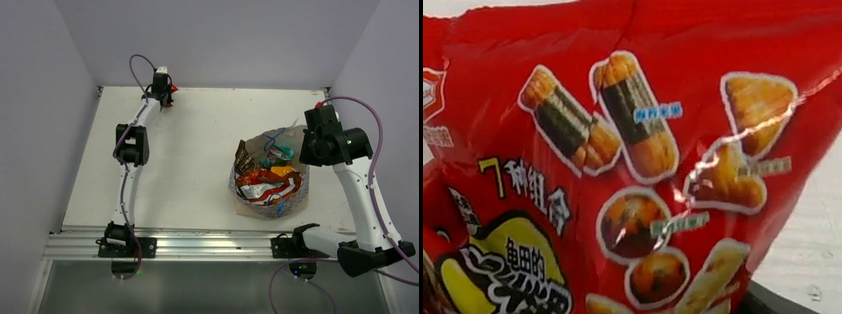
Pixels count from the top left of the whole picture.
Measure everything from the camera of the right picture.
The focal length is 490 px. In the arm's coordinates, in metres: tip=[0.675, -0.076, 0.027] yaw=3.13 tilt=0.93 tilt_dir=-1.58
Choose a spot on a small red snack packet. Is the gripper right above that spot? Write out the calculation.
Small red snack packet: pixel (633, 196)
Going straight down, the gripper lands at: (552, 267)
Offset right in the image: about 0.015 m
Offset up in the image: about 0.016 m
Image right, in the arm's axes = (cos(yaw), sin(yaw)) = (cos(3.13), sin(3.13)) = (-1.000, 0.012)
Image up, in the arm's axes = (-sin(yaw), cos(yaw)) = (-0.012, -1.000)
Move = offset right * image right + offset up * image up = 0.015 * (-1.000, 0.012) + 0.016 * (-0.012, -1.000) = (-0.015, -0.016) m
New position = tip + move = (0.675, -0.076) + (-0.015, -0.016) = (0.660, -0.092) m
Length of the move = sqrt((-0.015)^2 + (-0.016)^2) = 0.022 m
Lined up (within 0.02 m)? 0.022 >= 0.02, so no
